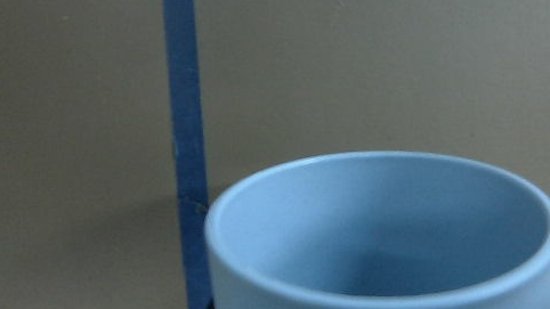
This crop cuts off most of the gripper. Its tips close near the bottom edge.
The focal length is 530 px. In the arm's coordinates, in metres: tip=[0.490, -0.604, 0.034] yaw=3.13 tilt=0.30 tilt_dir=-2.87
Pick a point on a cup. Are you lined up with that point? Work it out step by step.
Cup: pixel (372, 269)
Spot straight below the gripper: (372, 306)
Error right in the picture ≈ 0.001 m
Error up in the picture ≈ 0.011 m
Picture right, in the arm's axes = (cos(yaw), sin(yaw)) = (cos(3.13), sin(3.13)) = (-1.000, 0.012)
Picture up, in the arm's axes = (-sin(yaw), cos(yaw)) = (-0.012, -1.000)
Move = error right * picture right + error up * picture up = 0.001 * (-1.000, 0.012) + 0.011 * (-0.012, -1.000) = (-0.001, -0.011) m
New position = tip + move = (0.490, -0.604) + (-0.001, -0.011) = (0.489, -0.615) m
Length of the move = sqrt((-0.001)^2 + (-0.011)^2) = 0.011 m
Lined up (within 0.02 m)? 0.011 < 0.02, so yes
